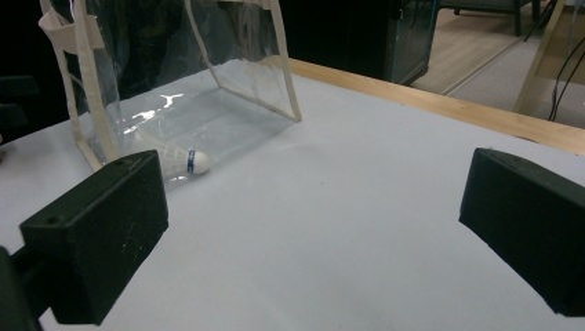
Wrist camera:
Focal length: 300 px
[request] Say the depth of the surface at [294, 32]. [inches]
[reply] The camera is 65.1 inches from the surface at [294, 32].
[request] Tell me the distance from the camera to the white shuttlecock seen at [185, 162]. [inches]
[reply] Roughly 13.5 inches.
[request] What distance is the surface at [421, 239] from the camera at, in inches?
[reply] The surface at [421, 239] sits about 10.0 inches away.
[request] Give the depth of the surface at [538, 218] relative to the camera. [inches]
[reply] Close to 2.7 inches.
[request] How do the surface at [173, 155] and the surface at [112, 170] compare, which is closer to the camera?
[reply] The surface at [112, 170] is nearer.
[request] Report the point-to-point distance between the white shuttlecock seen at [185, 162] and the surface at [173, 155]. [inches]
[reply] 0.7 inches
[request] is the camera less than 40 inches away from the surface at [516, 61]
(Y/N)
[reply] N
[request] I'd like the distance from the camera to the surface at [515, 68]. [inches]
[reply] About 86.6 inches.
